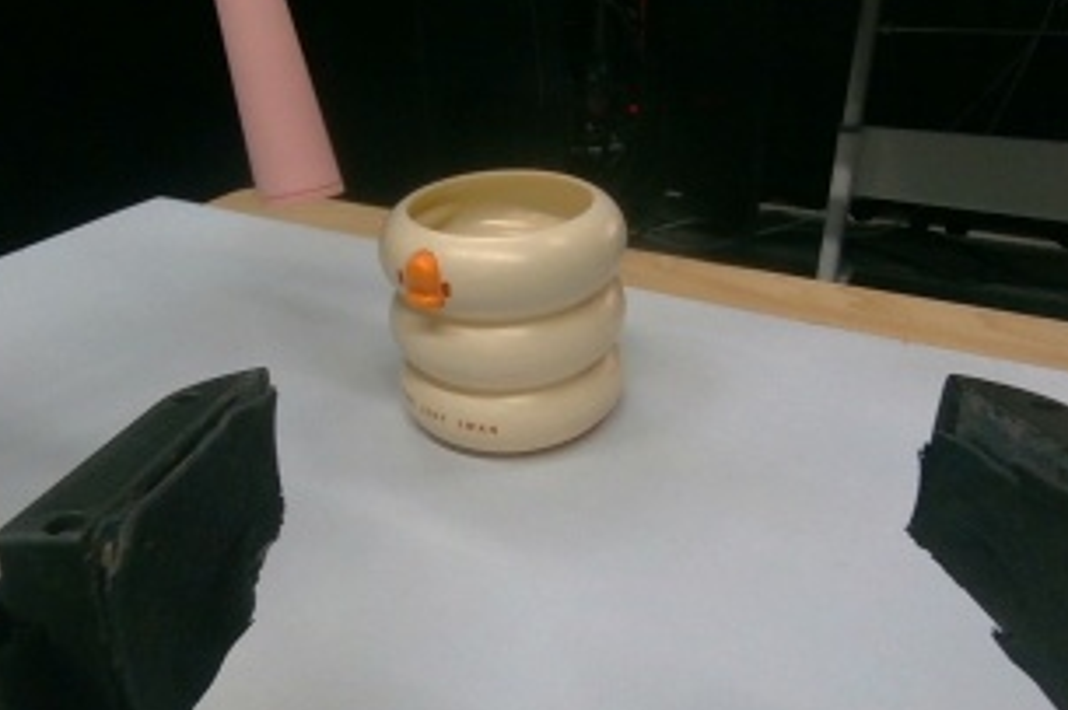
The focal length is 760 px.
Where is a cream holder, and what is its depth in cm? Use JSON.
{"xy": [502, 239], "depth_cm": 28.3}
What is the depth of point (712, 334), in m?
0.408
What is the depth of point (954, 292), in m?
1.753
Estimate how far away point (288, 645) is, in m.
0.249
